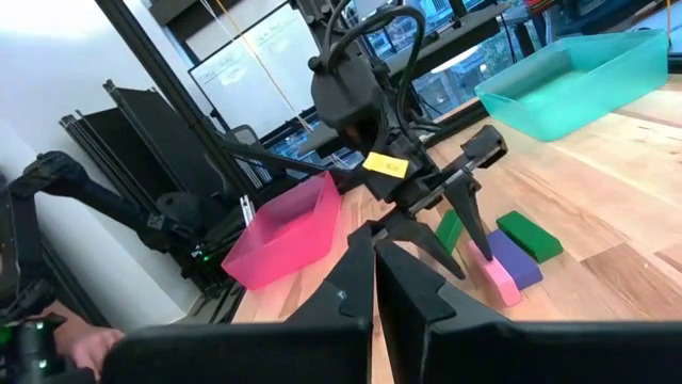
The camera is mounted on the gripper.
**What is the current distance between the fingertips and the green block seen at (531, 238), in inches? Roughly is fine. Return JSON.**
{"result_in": 11}

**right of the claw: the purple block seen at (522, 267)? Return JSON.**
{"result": true}

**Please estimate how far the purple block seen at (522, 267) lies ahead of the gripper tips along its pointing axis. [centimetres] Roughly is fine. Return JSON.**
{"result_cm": 17}

